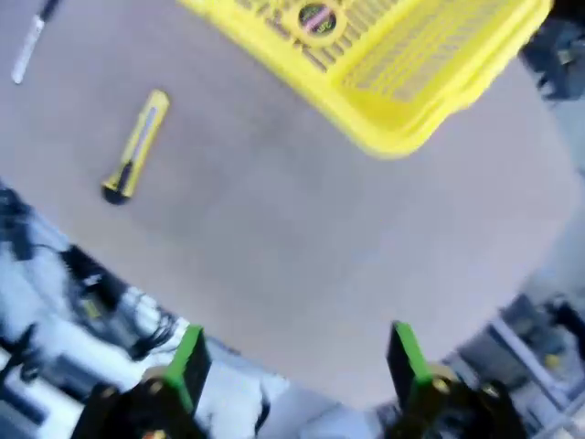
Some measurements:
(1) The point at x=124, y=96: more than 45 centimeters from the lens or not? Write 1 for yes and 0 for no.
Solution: 0
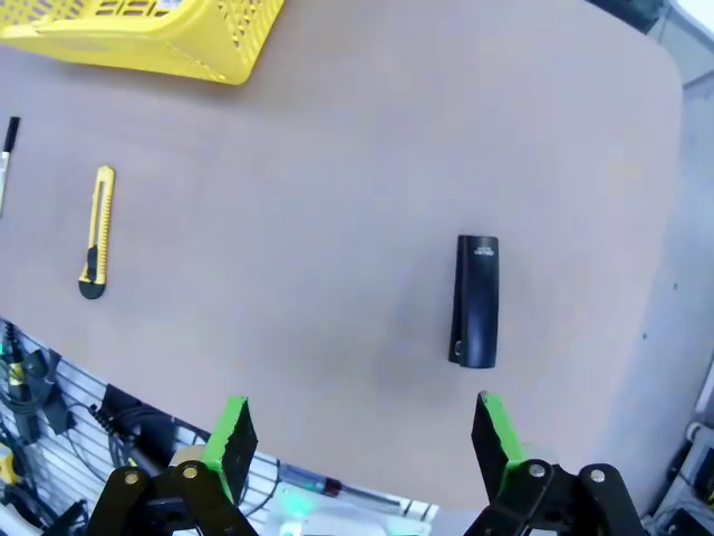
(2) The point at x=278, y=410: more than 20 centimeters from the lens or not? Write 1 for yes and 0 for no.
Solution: 1
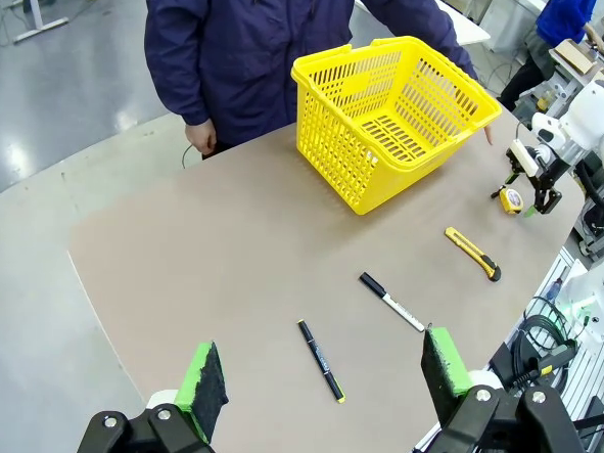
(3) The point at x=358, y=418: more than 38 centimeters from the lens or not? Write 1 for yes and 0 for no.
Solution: 1
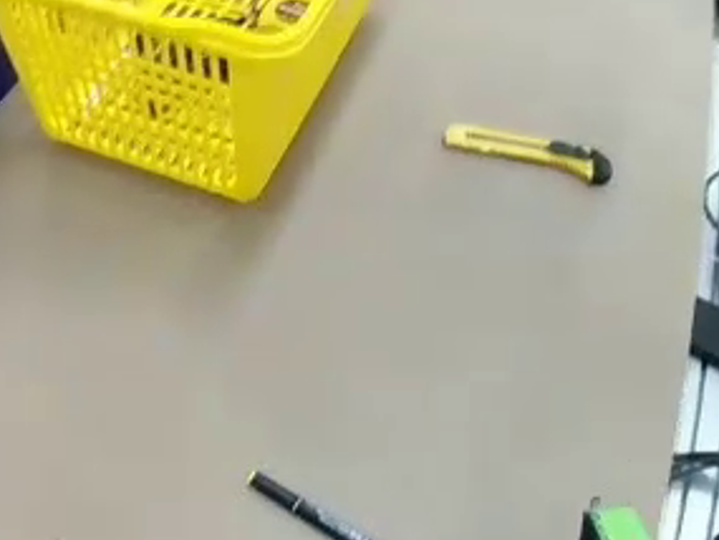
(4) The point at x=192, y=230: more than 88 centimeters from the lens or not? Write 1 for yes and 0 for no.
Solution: 0
